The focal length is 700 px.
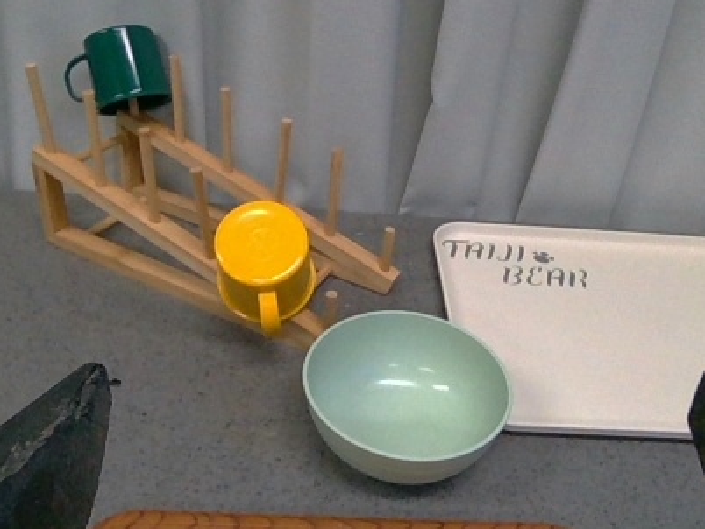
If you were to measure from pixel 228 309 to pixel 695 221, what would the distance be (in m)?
0.511

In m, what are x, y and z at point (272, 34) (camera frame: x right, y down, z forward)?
(-0.075, -0.216, 0.653)

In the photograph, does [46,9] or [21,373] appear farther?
[46,9]

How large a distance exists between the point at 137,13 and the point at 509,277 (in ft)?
1.424

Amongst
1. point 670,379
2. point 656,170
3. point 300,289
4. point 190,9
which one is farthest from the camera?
point 656,170

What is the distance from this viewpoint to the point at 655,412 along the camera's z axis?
531mm

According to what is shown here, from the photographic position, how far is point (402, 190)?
0.747m

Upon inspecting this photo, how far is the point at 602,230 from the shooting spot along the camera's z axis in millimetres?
757

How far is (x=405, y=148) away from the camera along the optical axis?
28.40 inches

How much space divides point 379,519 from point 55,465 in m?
0.369

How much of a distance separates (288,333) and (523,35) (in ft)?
1.165

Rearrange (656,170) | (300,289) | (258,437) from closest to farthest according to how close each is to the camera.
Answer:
(258,437), (300,289), (656,170)

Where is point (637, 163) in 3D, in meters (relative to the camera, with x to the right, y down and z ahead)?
(0.290, -0.103, 0.722)

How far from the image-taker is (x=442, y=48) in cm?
63.7

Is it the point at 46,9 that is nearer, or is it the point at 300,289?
the point at 300,289

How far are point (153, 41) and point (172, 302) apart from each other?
254mm

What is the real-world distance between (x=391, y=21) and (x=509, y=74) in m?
0.127

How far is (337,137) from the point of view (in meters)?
0.697

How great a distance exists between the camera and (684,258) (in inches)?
28.84

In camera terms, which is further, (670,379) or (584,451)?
(670,379)

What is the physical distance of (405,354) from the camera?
20.40 inches

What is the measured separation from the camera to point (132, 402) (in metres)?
0.500

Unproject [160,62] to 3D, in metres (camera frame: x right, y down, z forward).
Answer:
(-0.183, -0.193, 0.659)
